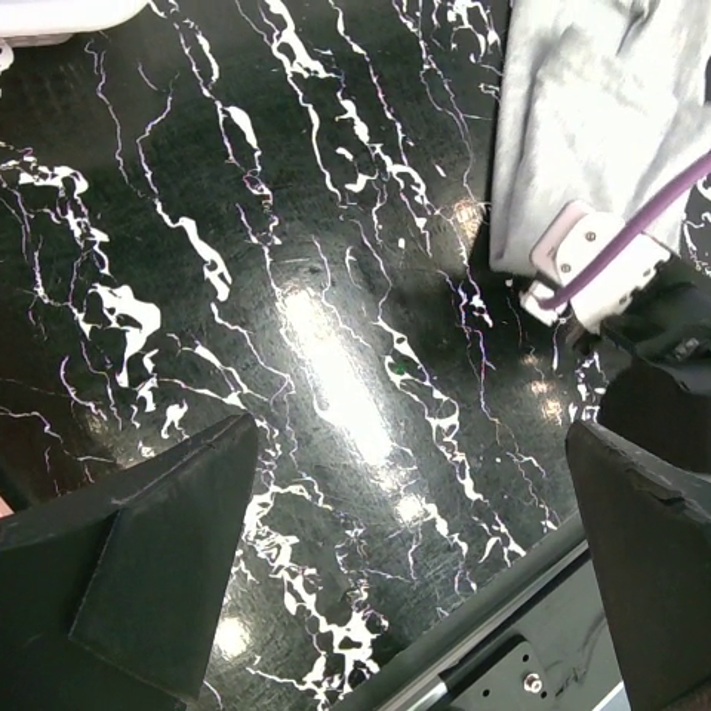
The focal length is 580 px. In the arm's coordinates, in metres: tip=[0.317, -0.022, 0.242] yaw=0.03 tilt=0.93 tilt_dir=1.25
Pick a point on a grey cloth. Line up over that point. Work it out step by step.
Grey cloth: at (606, 117)
Spot straight below the gripper: (259, 386)
Error right in the picture ~ 0.256 m
Error up in the picture ~ 0.205 m
Picture right, in the arm's axes = (cos(yaw), sin(yaw)) = (cos(0.03), sin(0.03)) = (1.000, 0.030)
Picture up, in the arm's axes = (-sin(yaw), cos(yaw)) = (-0.030, 1.000)
Move = error right * picture right + error up * picture up = 0.256 * (1.000, 0.030) + 0.205 * (-0.030, 1.000) = (0.250, 0.213) m
Goal = tip + move = (0.317, -0.022) + (0.250, 0.213) = (0.567, 0.191) m
Length of the move = sqrt(0.250**2 + 0.213**2) = 0.328 m
Lined up to begin with (within 0.02 m)? 0.328 >= 0.02, so no
